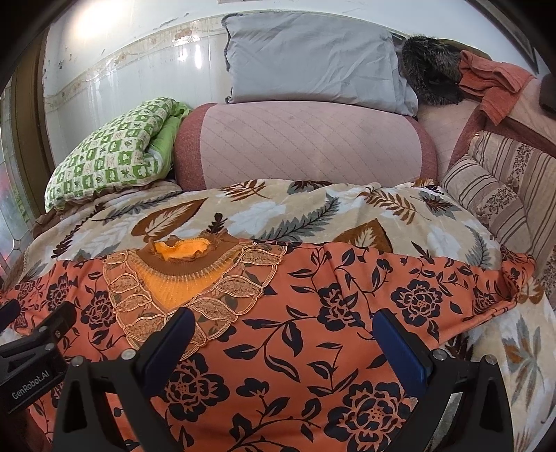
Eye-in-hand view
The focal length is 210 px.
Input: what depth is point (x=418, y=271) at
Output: 260 millimetres.
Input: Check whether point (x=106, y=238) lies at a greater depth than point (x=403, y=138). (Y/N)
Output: N.
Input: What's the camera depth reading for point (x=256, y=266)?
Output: 267 millimetres.
